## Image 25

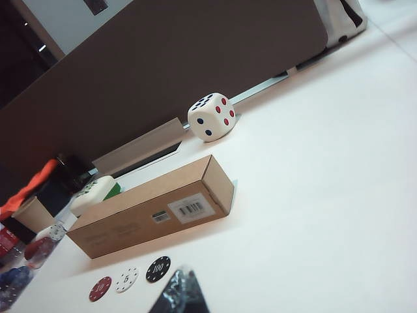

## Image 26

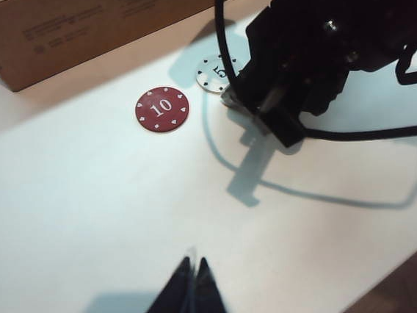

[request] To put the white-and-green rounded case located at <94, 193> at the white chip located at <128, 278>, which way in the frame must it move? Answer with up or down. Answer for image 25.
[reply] down
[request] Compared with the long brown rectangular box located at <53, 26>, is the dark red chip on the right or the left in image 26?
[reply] right
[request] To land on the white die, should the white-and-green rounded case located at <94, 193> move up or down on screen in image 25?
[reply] up
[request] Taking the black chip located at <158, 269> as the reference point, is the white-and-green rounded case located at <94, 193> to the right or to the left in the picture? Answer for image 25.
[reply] left
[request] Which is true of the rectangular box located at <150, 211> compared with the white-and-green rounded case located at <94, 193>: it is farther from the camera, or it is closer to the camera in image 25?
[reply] closer
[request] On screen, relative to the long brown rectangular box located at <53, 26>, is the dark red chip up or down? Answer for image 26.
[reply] down
